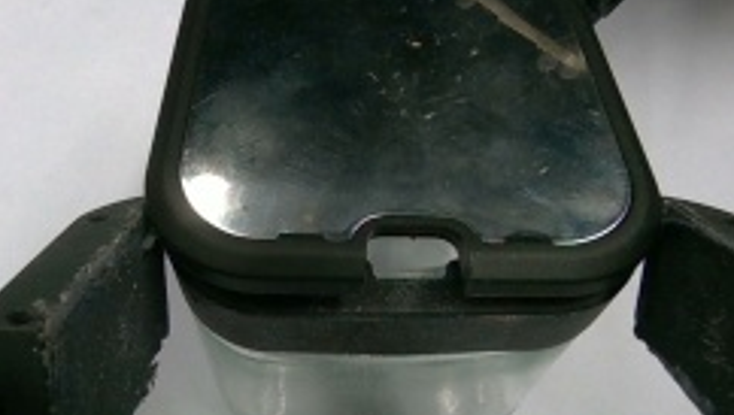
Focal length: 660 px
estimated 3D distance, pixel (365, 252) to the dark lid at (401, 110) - 2.3cm.
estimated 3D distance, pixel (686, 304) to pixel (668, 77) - 17.8cm.
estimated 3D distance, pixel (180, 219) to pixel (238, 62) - 2.7cm.
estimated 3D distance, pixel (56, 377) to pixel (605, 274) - 6.9cm.
